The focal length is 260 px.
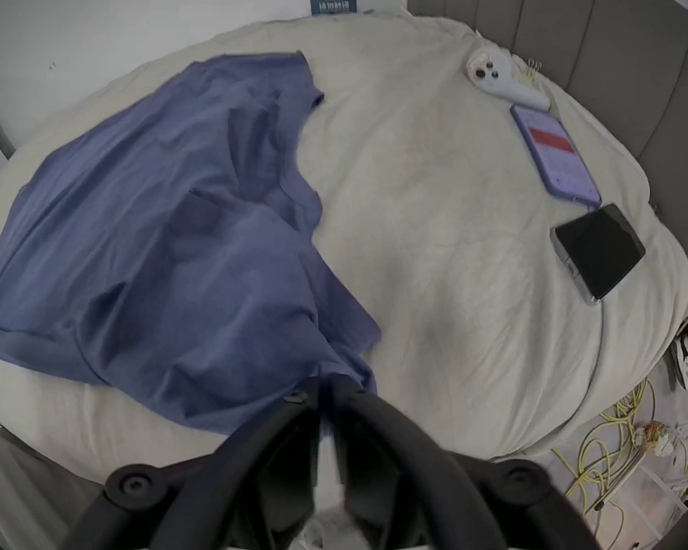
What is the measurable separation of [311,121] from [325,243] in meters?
0.15

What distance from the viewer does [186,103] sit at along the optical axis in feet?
0.83

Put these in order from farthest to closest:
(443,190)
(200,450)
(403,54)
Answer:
(403,54), (443,190), (200,450)

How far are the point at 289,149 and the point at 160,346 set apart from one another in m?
0.19

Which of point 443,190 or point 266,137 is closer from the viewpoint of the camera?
point 443,190

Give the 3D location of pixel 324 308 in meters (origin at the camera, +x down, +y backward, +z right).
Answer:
(0.020, -0.156, -0.011)

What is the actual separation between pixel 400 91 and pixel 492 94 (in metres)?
0.15

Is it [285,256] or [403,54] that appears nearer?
[285,256]

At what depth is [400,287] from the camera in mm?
158

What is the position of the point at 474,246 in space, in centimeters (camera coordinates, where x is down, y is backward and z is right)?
(-1.9, -16.9, 9.1)

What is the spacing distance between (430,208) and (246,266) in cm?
13.5

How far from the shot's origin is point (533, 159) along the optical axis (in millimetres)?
213

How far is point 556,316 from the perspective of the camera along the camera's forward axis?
145 mm

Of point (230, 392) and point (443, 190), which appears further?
point (443, 190)

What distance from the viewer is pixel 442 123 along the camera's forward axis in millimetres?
229

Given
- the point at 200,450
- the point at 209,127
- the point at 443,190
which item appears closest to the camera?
the point at 200,450

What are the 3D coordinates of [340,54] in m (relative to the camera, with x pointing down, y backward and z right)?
(-0.345, -0.314, 0.000)

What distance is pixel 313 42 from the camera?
36.3cm

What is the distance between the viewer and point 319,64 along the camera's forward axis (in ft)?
0.98

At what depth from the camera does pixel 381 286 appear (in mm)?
159

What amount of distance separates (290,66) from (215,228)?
0.893 ft

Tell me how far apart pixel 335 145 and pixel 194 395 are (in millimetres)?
225

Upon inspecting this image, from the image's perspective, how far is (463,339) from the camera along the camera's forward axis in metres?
0.14
